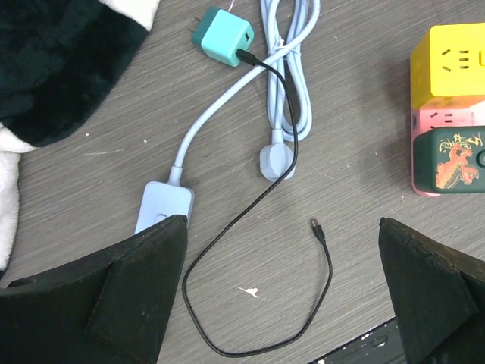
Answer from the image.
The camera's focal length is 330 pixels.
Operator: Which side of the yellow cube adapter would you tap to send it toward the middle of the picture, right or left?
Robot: right
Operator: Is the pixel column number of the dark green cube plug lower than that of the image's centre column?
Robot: no
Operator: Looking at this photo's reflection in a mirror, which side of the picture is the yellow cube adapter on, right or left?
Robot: left
